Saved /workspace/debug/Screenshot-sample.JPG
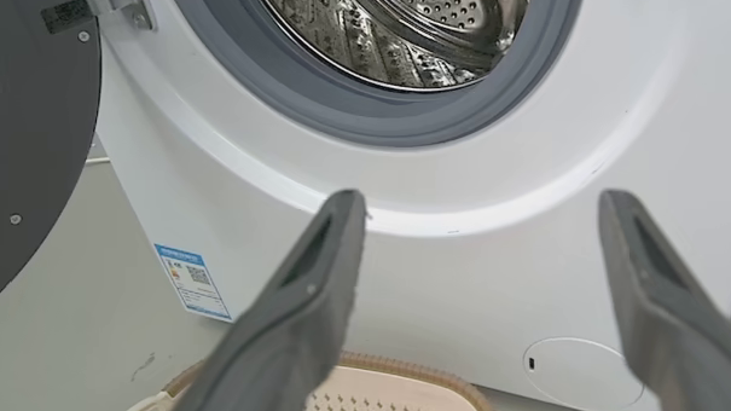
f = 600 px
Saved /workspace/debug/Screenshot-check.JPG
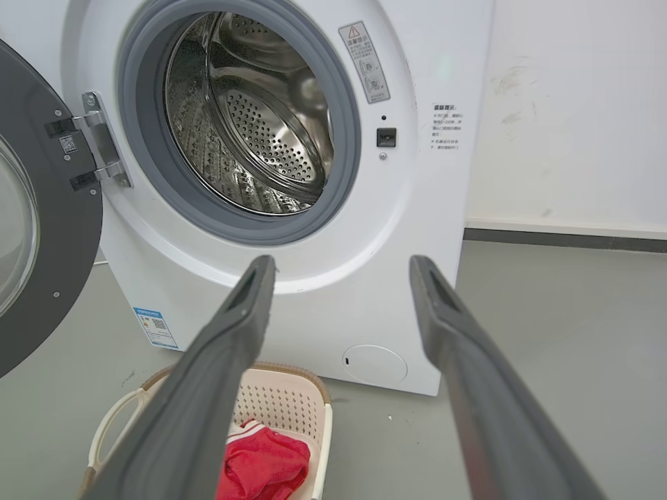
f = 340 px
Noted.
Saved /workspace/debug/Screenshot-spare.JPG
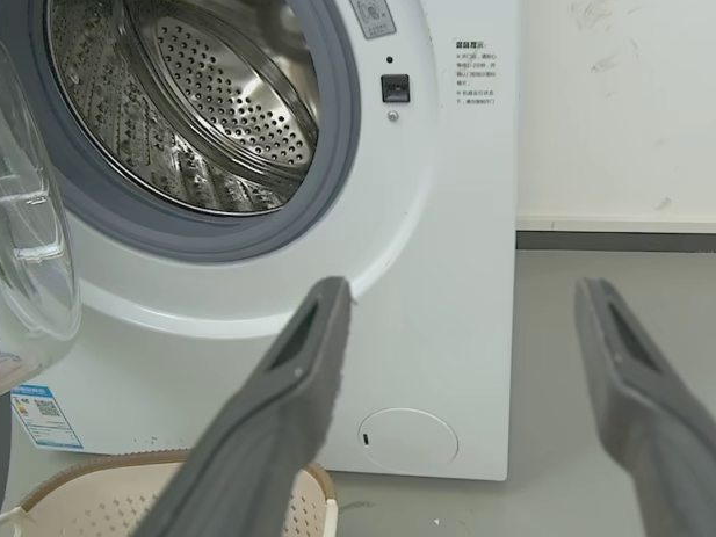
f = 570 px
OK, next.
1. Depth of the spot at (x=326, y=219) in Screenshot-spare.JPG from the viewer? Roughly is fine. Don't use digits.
Five hundred forty-three millimetres.
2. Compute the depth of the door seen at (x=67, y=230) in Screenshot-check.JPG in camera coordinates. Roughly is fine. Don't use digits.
Four hundred sixty-eight millimetres.
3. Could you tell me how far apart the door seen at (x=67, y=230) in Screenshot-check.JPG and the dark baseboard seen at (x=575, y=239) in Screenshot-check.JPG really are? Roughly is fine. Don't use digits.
One thousand one hundred eighty-nine millimetres.
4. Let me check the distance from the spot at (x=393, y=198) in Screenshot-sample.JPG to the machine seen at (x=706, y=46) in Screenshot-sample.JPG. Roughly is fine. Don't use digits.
Two hundred ninety-two millimetres.
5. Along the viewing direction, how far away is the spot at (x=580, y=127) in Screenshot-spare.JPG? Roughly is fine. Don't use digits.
Nine hundred ninety-three millimetres.
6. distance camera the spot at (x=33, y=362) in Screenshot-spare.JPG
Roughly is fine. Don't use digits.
Three hundred fifty millimetres.
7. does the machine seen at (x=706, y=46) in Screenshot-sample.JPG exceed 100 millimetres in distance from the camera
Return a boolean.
True
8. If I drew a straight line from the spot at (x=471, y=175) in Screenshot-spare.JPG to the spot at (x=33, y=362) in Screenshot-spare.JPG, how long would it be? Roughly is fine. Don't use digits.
Three hundred twenty-one millimetres.
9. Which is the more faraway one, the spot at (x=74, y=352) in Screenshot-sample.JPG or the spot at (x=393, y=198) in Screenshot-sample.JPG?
The spot at (x=74, y=352) in Screenshot-sample.JPG.
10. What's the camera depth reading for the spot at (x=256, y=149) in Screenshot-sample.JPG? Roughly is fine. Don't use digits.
Five hundred eighty-three millimetres.
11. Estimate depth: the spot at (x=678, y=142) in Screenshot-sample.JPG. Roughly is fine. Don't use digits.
Three hundred sixty-six millimetres.
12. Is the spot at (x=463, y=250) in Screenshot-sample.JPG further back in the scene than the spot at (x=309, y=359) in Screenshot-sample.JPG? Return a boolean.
True
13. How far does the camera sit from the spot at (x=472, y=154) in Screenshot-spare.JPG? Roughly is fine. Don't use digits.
Four hundred fifty-two millimetres.
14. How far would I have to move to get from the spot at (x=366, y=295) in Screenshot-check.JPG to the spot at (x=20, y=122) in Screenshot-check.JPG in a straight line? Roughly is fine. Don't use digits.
Four hundred ninety-three millimetres.
